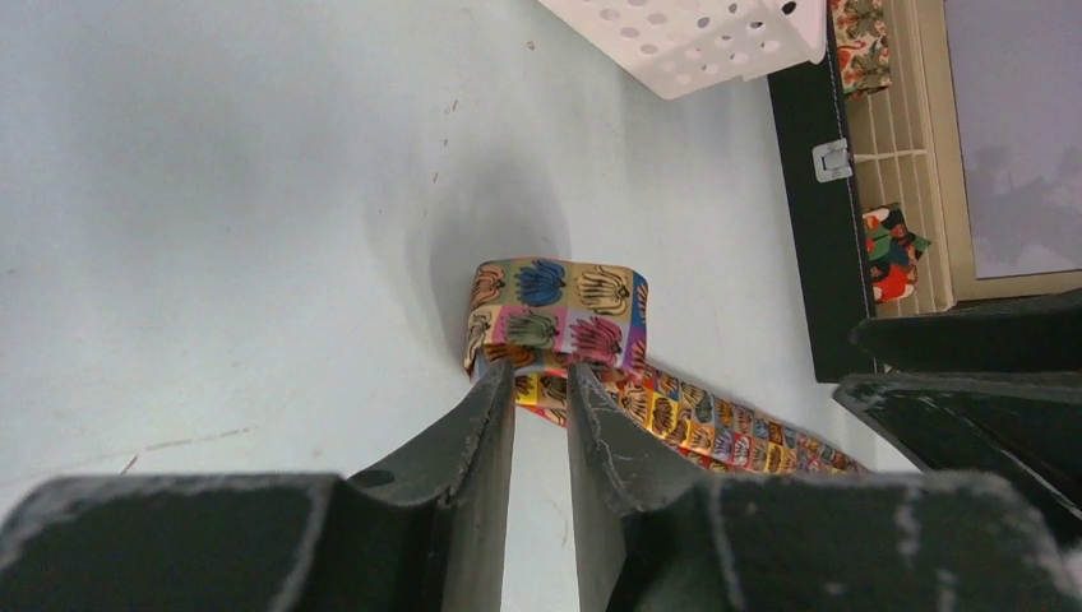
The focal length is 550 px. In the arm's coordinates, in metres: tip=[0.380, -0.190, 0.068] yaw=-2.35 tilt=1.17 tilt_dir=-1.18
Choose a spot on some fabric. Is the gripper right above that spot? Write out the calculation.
Fabric: pixel (865, 45)
Going straight down, the gripper lands at: (419, 373)
Error right in the picture ~ 0.303 m
Error up in the picture ~ 0.229 m
Picture right, in the arm's axes = (cos(yaw), sin(yaw)) = (cos(-2.35), sin(-2.35)) = (-0.703, -0.711)
Picture up, in the arm's axes = (-sin(yaw), cos(yaw)) = (0.711, -0.703)
Move = error right * picture right + error up * picture up = 0.303 * (-0.703, -0.711) + 0.229 * (0.711, -0.703) = (-0.050, -0.376) m
New position = tip + move = (0.380, -0.190) + (-0.050, -0.376) = (0.330, -0.566) m
Distance to move = sqrt((-0.050)**2 + (-0.376)**2) = 0.379 m
Lined up (within 0.02 m)? 0.379 >= 0.02, so no
